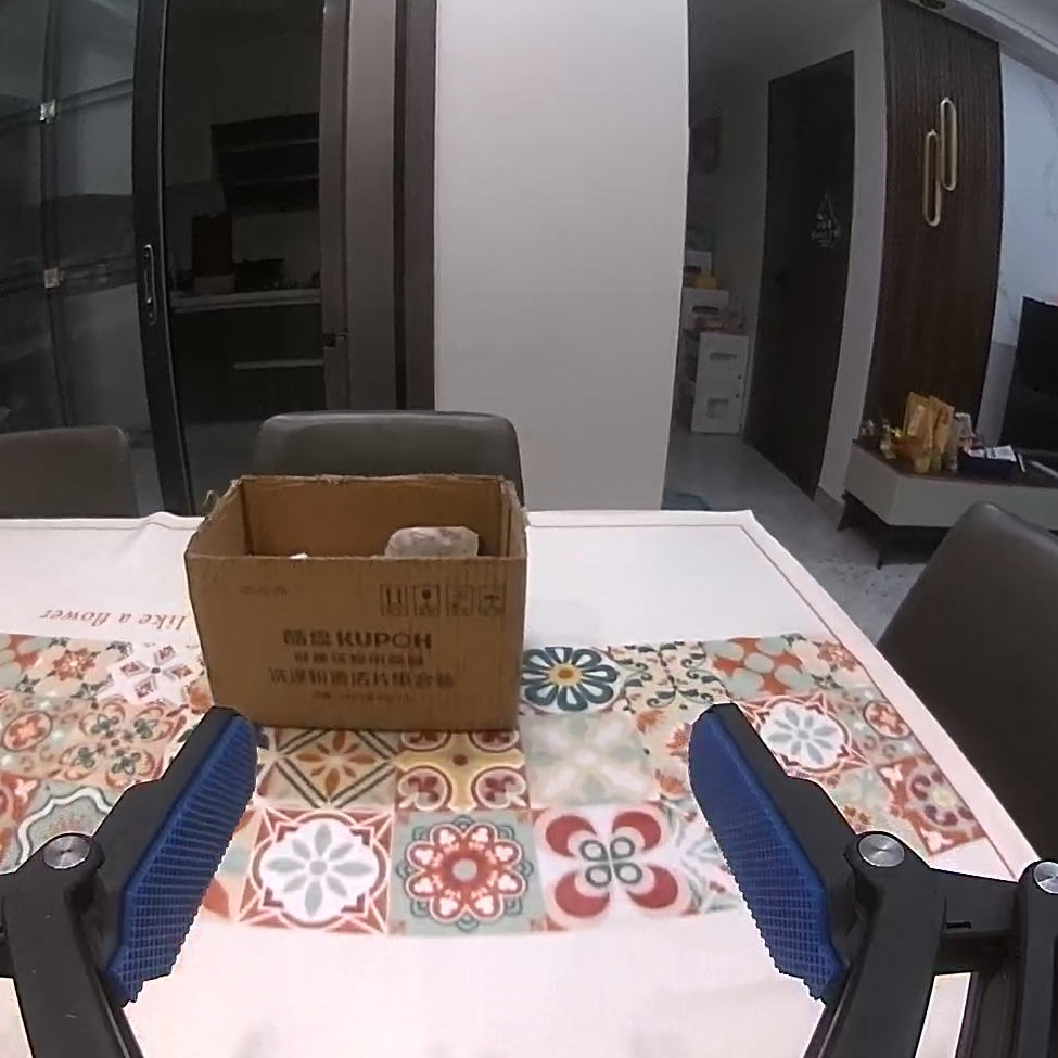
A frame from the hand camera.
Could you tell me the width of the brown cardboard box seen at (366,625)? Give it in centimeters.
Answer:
23.1 cm.
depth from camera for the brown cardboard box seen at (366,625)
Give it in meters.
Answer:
0.442 m.
